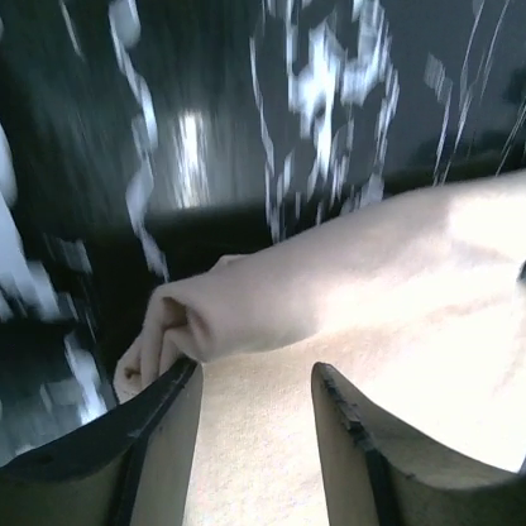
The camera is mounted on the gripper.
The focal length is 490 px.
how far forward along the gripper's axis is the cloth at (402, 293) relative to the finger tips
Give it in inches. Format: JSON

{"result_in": 2.0}

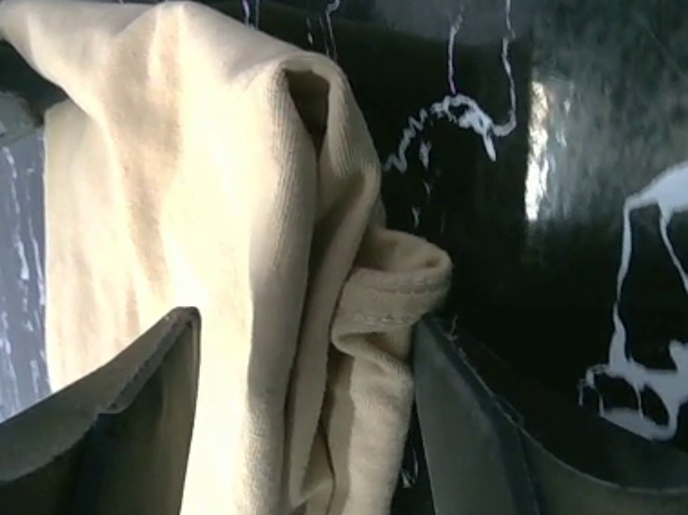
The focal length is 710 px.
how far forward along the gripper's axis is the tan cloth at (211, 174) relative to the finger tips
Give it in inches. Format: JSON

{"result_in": 1.8}

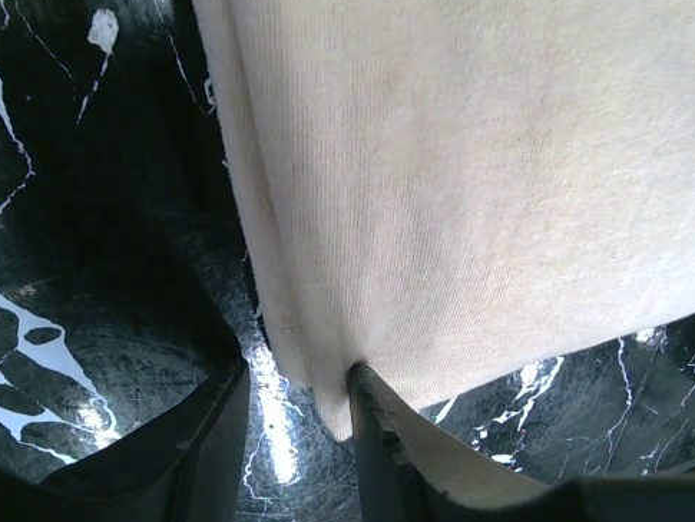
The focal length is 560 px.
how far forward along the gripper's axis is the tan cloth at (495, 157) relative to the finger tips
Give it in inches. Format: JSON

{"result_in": 0.9}

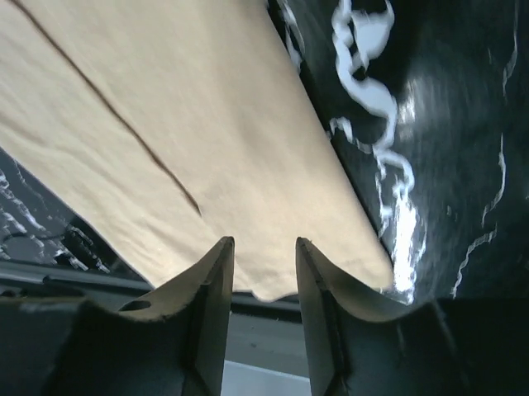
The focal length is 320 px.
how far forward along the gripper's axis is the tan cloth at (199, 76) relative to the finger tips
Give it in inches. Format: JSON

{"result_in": 2.8}

